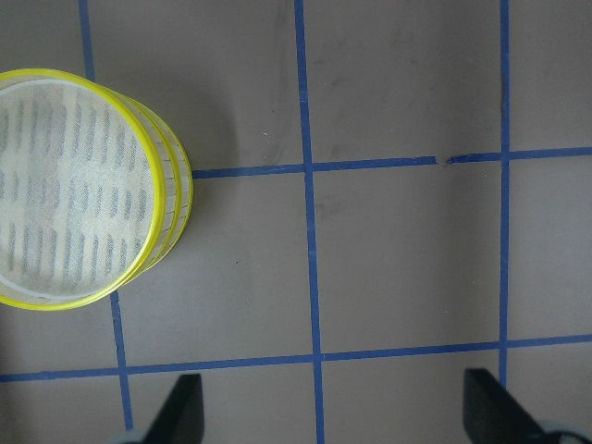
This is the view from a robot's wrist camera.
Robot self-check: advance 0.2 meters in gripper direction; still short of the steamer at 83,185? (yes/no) yes
